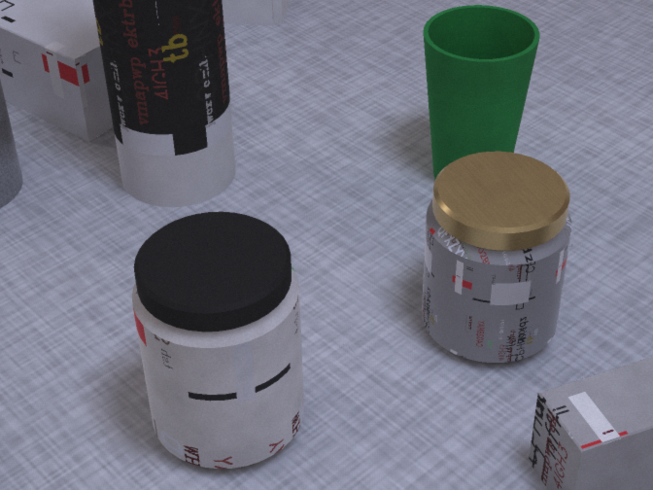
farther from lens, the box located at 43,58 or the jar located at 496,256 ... the box
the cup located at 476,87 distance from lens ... 67.9 cm
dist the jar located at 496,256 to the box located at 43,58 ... 36.9 cm
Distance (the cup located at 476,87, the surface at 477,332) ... 15.8 cm
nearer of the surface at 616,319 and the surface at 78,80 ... the surface at 616,319
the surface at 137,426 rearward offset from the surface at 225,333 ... 8.1 cm
